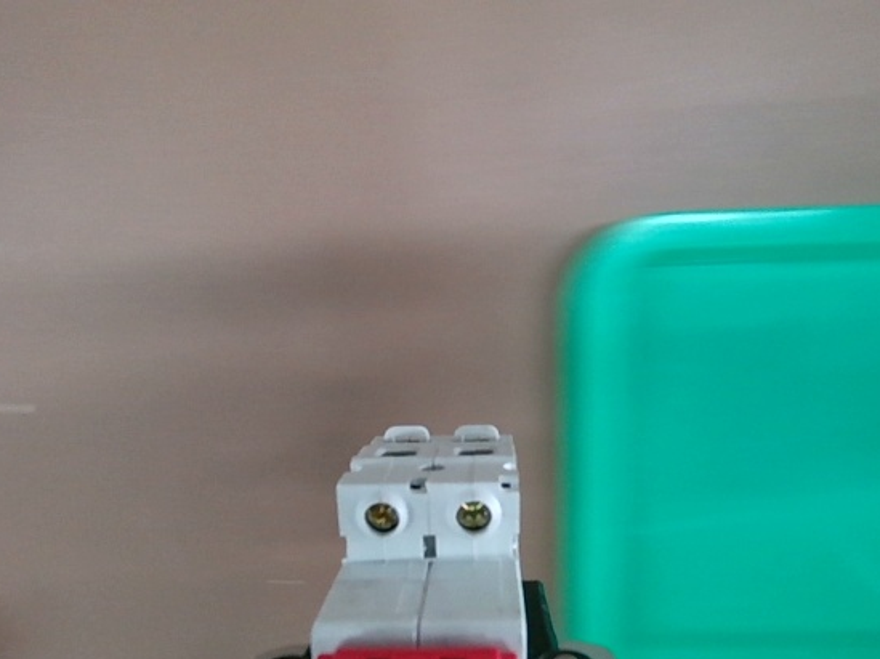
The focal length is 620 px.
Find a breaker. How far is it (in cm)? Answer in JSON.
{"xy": [420, 624], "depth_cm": 10.3}
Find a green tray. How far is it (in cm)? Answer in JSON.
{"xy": [776, 372], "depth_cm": 28.1}
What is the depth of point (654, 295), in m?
0.273
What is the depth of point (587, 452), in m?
0.283
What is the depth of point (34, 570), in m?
0.328
